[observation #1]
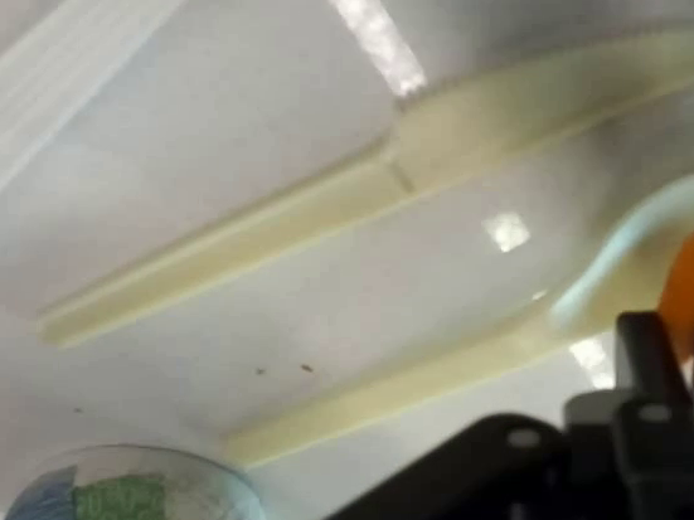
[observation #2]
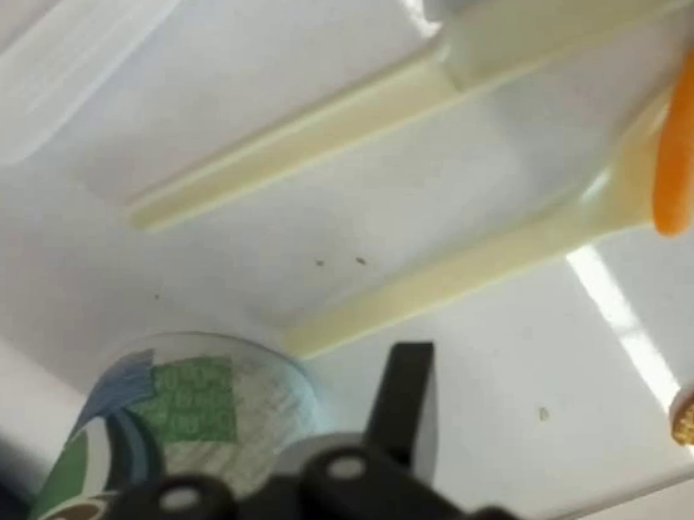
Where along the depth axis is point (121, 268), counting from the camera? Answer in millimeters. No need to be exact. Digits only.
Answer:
234
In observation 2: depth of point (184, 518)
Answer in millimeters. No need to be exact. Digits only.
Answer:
107
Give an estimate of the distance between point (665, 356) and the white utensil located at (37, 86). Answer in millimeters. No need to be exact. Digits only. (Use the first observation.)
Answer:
109
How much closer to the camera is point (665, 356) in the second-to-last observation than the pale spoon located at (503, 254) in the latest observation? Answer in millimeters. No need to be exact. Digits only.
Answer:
76
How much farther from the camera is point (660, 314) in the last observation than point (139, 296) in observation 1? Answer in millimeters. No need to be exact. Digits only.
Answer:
39
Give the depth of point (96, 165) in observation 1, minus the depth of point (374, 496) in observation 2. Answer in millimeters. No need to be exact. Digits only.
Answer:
59
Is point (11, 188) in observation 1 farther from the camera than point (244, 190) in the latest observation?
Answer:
No.
